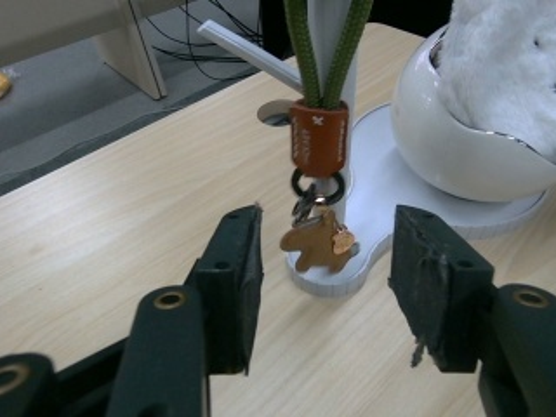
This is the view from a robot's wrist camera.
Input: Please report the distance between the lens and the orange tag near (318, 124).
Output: 16.1 cm.
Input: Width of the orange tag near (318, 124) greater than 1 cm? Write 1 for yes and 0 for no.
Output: 1
